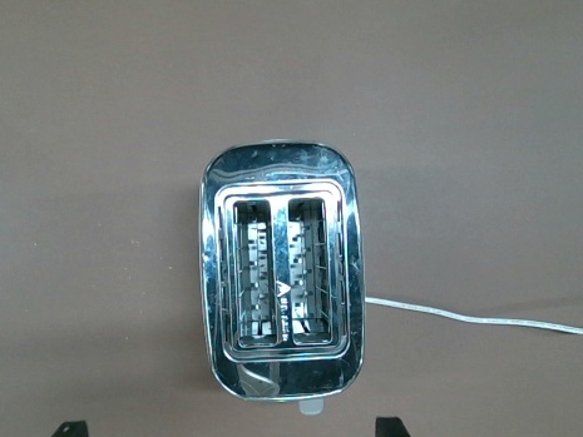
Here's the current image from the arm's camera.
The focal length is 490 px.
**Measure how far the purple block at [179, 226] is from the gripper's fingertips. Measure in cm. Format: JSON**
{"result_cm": null}

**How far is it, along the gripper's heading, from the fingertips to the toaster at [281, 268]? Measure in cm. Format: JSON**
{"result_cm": 30.0}

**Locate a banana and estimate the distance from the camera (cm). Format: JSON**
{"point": null, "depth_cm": null}

